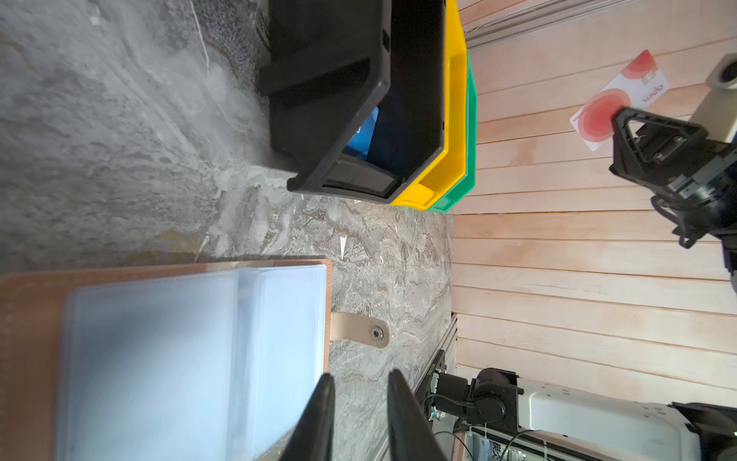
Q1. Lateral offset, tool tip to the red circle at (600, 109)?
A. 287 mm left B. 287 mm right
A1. B

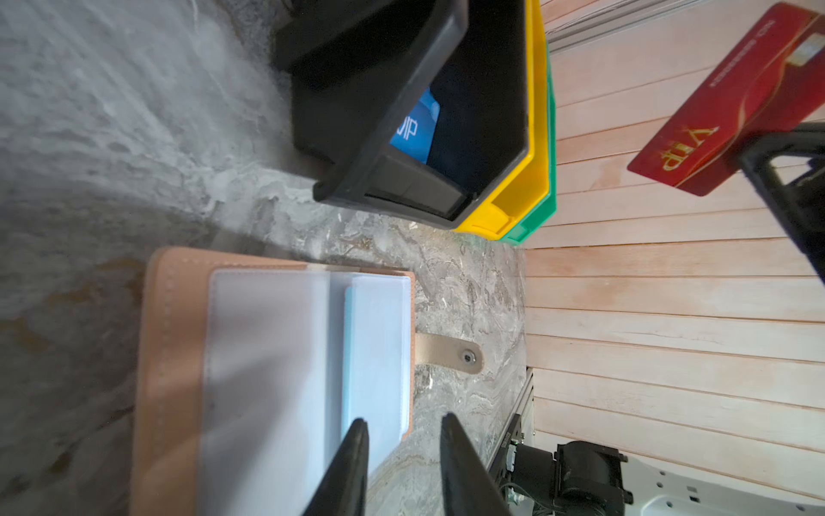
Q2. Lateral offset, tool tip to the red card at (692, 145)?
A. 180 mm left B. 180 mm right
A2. B

